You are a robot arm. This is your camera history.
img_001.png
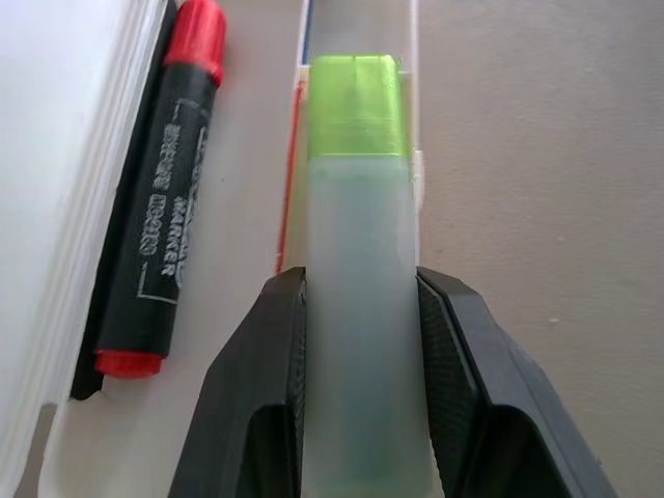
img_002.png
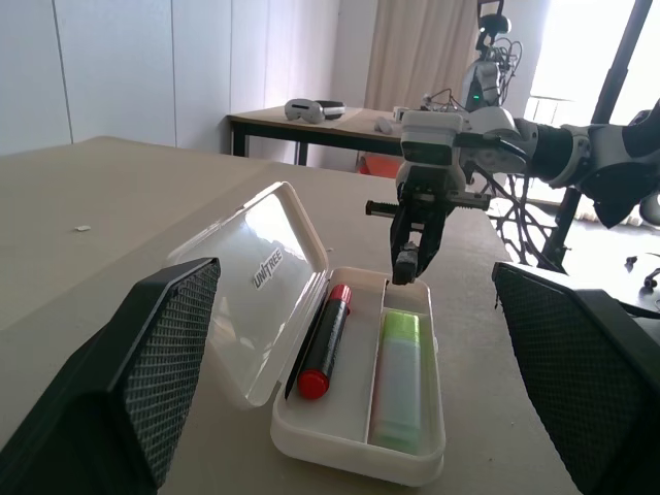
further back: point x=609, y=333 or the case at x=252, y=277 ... the case at x=252, y=277
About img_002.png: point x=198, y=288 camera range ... 9 centimeters
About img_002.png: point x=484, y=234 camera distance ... 58 centimeters
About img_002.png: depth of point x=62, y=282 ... 33 centimeters
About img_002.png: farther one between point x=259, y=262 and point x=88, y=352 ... point x=259, y=262
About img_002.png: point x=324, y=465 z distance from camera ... 19 centimeters
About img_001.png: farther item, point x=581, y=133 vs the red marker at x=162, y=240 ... point x=581, y=133
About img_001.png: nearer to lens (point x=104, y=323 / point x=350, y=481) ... point x=350, y=481
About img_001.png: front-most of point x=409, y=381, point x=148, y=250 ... point x=409, y=381
